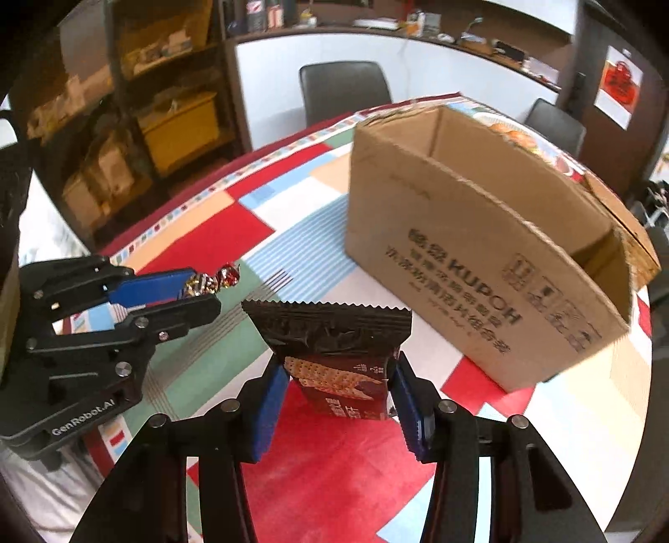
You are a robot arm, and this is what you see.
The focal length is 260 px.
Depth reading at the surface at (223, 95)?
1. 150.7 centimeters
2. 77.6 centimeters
2.
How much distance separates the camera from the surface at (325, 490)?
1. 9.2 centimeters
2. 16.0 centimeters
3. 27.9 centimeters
2.
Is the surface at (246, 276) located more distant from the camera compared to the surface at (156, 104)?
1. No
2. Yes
1.
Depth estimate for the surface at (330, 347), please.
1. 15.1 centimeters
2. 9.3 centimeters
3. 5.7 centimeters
2.
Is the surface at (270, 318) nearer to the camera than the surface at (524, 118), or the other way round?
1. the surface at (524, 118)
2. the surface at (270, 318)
2.
